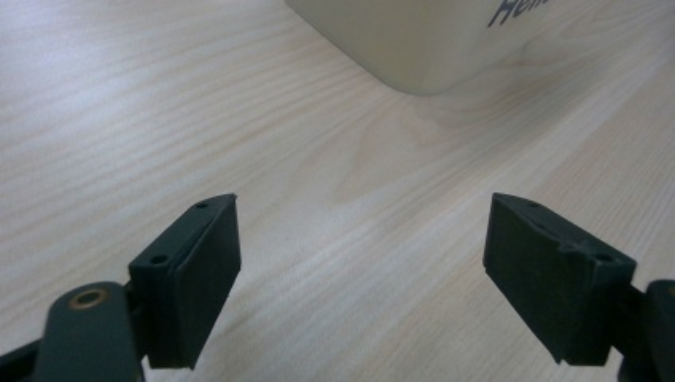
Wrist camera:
point [182, 144] depth (from camera) - 155 millimetres.
range to point [120, 150] - 149 millimetres.
estimated depth of point [269, 196] - 146 millimetres.
